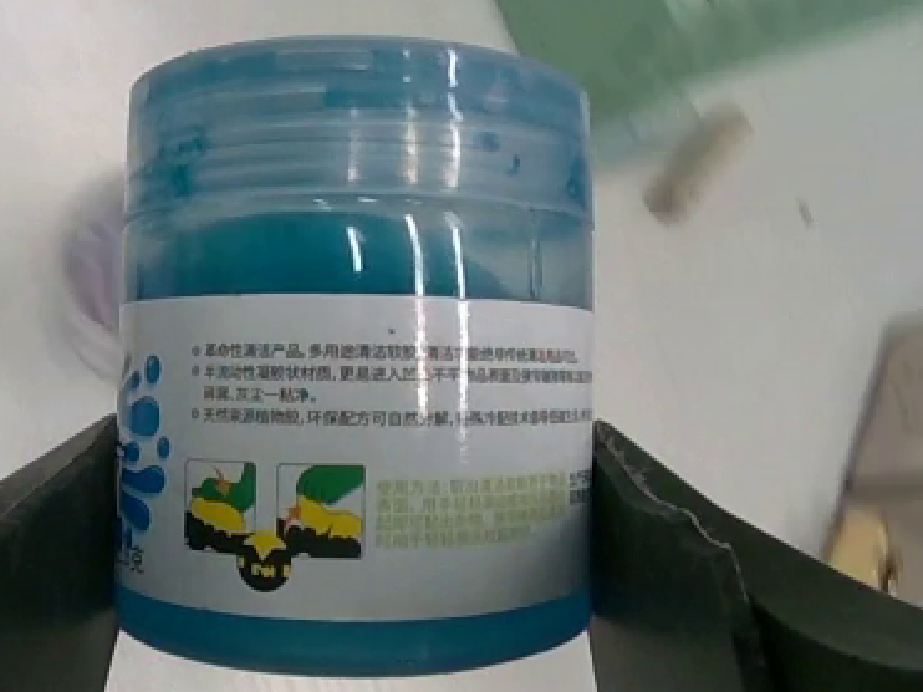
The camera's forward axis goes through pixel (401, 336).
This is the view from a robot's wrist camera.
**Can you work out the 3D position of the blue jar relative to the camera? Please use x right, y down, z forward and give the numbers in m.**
(-0.005, -0.002, 0.105)

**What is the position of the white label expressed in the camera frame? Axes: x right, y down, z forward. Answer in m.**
(-0.007, 0.013, 0.104)

